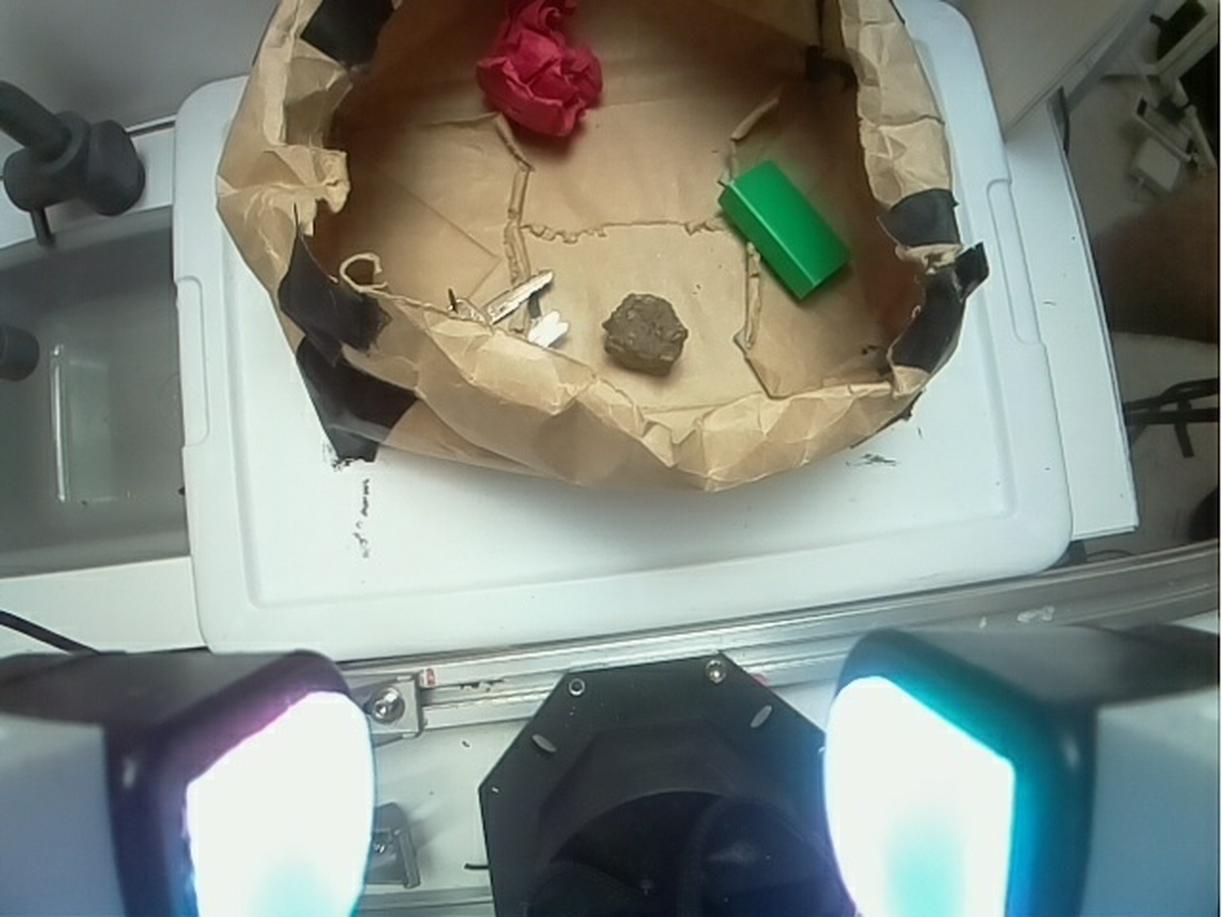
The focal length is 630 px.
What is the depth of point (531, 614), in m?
0.285
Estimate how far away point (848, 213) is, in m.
0.285
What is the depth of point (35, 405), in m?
0.306
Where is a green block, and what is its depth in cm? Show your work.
Location: (787, 226)
Edges: (738, 174), (828, 280)
Size in the image = √((828 - 738)² + (280 - 174)²) = 139 px
Actual size ≈ 6.3 cm
Distance = focal length · actual size / size in the image = 630 · 6.3 / 139 = 28.6 cm
